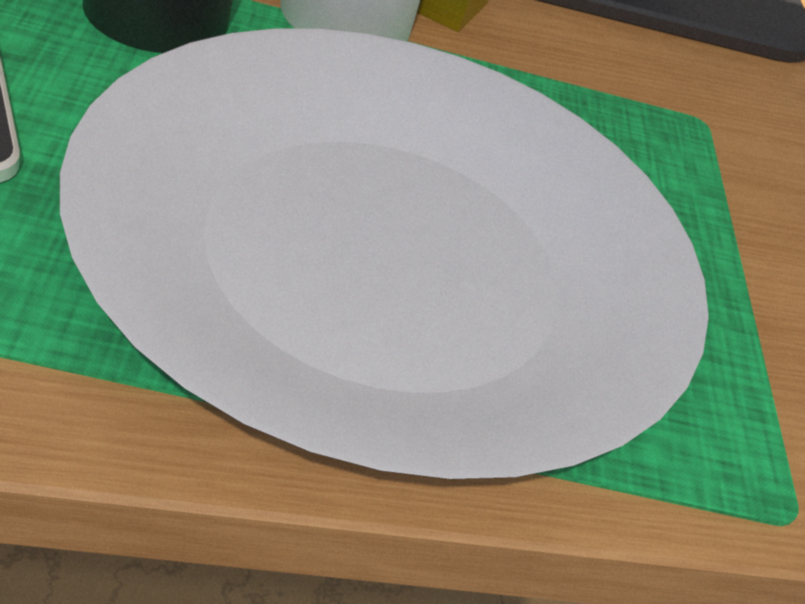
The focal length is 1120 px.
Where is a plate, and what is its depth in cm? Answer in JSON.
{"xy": [383, 253], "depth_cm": 38.7}
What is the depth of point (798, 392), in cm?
39.8
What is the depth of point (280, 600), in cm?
104.0
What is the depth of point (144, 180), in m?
0.370
